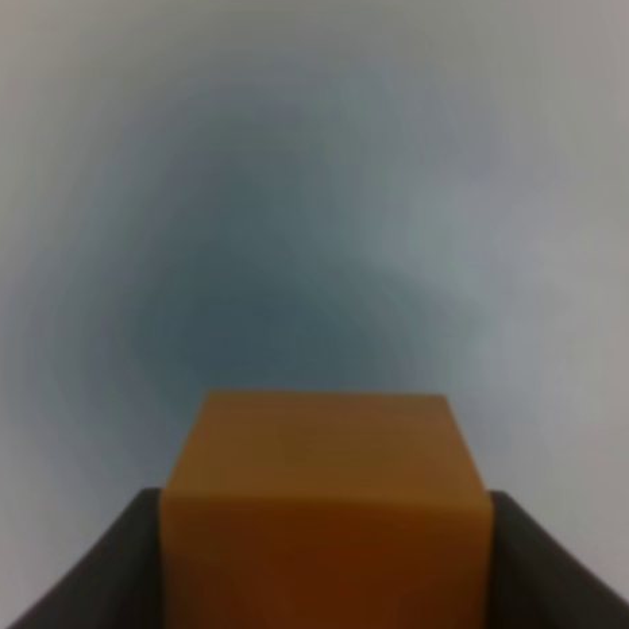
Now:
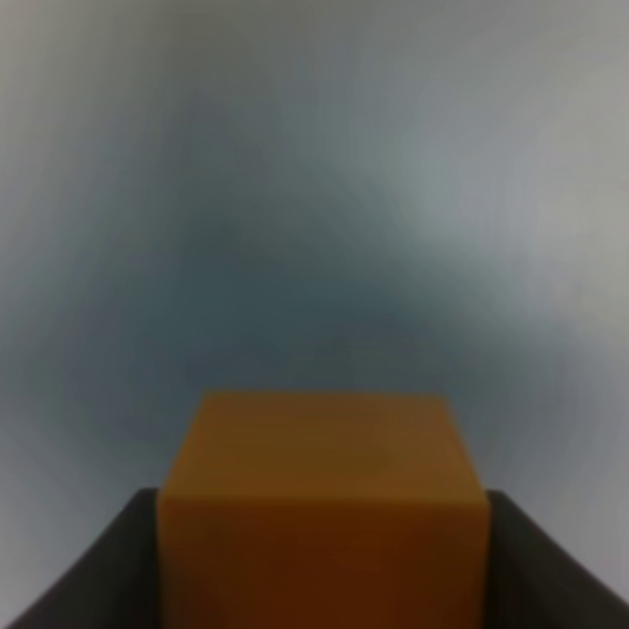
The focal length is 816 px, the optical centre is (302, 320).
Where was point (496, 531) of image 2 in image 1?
on the gripper
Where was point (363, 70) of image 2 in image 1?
out of view
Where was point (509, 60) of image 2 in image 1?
out of view
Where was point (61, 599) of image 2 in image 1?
on the gripper
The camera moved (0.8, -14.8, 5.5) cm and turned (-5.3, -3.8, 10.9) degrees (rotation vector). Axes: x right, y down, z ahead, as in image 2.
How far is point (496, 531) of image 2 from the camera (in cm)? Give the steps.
Same point in image 1: it moves with the camera, so can't triangulate
Estimated depth ≈ 10.6 cm
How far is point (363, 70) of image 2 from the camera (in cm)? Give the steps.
Same point in image 1: out of view, so can't triangulate
Estimated depth ≈ 16.1 cm
